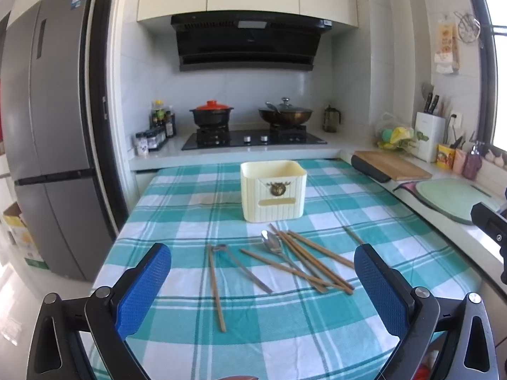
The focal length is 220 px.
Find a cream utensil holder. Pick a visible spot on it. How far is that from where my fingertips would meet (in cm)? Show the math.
Where the fingertips would meet: pixel (261, 240), depth ≈ 13.1 cm
Cream utensil holder: pixel (274, 187), depth ≈ 52.7 cm
Ahead = object depth - fingertip depth = 52.7 - 13.1 = 39.6 cm
Right of the fingertips ≈ 3.0 cm
Down from the fingertips ≈ -2.4 cm
Straight-line distance = √(ahead² + right² + down²) = √(39.6² + 3.0² + (-2.4)²) = 39.8 cm
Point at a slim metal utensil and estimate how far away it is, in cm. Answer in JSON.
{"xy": [250, 275], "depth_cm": 39.5}
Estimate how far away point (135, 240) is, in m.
0.470
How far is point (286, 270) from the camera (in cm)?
40.5
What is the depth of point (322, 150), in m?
1.026
